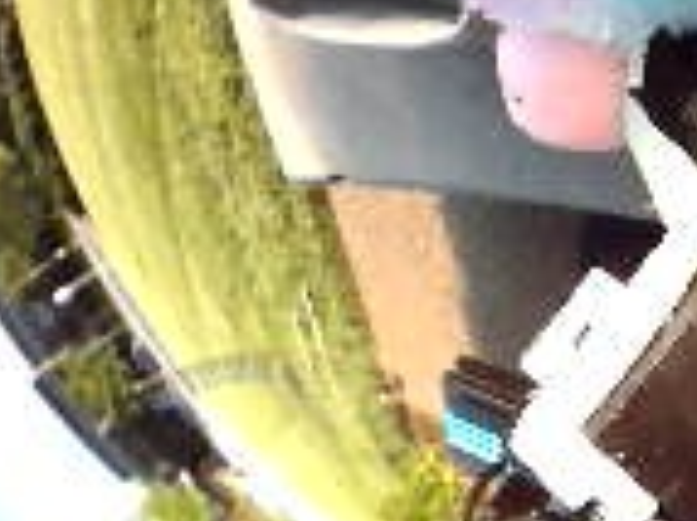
The difference in camera distance, pixel x=528, y=309 minus pixel x=309, y=133, is 50 centimetres.
Between pixel x=343, y=163 and pixel x=353, y=260, the distance is 112 centimetres.
The camera sees pixel x=392, y=440 at a depth of 249 centimetres.
Looking through the camera, pixel x=353, y=260 is about 171 centimetres away.
